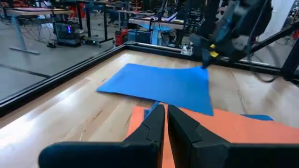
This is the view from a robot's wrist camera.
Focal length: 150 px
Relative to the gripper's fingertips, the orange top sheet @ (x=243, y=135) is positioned 17.9 centimetres to the right, 14.5 centimetres down and 15.7 centimetres forward.
